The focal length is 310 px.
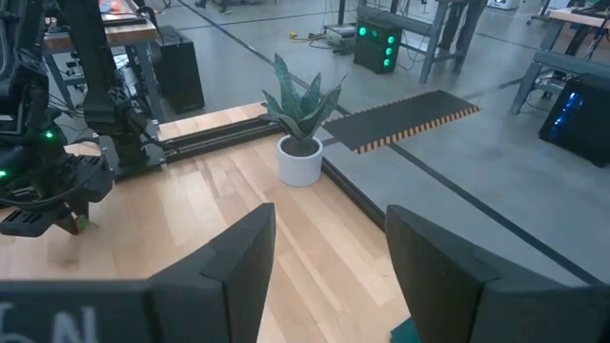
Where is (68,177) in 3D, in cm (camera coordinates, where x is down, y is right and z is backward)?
(1.2, -36.8, -47.9)

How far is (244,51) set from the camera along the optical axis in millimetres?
4172

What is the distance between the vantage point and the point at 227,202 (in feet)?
2.038

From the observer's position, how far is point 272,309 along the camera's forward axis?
1.463 feet

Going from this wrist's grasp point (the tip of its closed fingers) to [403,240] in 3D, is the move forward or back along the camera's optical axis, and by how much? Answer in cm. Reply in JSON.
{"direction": "back", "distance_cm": 1.8}

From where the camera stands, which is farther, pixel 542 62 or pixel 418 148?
pixel 542 62

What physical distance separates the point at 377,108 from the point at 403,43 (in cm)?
118.5

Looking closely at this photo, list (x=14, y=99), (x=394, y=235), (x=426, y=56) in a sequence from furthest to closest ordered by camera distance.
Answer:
(x=426, y=56) > (x=14, y=99) > (x=394, y=235)

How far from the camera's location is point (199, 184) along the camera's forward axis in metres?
0.666

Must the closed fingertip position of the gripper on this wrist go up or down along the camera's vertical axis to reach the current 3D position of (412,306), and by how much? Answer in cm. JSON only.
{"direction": "down", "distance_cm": 2.0}

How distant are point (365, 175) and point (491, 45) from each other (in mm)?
3954

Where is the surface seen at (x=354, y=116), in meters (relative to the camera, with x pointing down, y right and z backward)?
(-0.478, 0.447, -2.788)

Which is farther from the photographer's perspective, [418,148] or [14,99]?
[418,148]

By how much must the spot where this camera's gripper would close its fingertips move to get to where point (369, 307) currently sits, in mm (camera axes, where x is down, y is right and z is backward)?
(182, 84, -342)

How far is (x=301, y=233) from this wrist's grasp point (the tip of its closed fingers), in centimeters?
46.1

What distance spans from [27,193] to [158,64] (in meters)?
2.375

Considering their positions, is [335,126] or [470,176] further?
[335,126]

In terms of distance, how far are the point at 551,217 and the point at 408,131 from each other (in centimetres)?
114.9

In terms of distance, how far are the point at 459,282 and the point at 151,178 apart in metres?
0.715

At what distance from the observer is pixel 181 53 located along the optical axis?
8.188 ft

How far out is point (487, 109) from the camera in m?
2.961

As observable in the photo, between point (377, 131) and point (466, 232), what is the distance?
3.732 feet

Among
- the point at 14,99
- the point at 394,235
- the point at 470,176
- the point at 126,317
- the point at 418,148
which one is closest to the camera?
the point at 126,317

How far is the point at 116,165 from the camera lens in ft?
2.201

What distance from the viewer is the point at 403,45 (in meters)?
3.578

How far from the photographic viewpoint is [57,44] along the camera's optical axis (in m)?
1.508

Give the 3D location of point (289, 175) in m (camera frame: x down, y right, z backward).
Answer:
(0.012, -0.032, -0.656)
